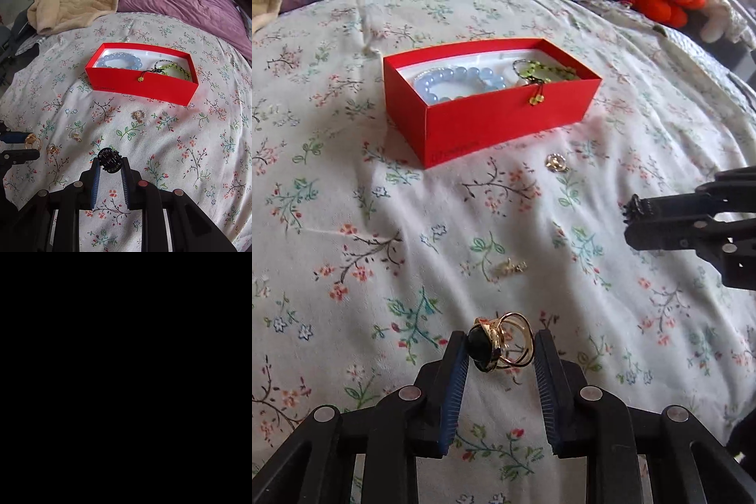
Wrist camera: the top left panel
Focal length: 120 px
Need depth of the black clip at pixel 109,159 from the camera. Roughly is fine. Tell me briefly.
The range from the camera to the black clip at pixel 109,159 is 11 cm.

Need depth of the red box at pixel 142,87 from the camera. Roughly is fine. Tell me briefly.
The range from the camera to the red box at pixel 142,87 is 18 cm.

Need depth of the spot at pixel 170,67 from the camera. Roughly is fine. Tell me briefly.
The range from the camera to the spot at pixel 170,67 is 19 cm.

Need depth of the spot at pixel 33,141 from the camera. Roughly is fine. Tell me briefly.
The range from the camera to the spot at pixel 33,141 is 13 cm.

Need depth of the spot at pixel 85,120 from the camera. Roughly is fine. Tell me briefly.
The range from the camera to the spot at pixel 85,120 is 19 cm.

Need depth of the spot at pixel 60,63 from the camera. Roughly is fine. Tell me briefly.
The range from the camera to the spot at pixel 60,63 is 27 cm.

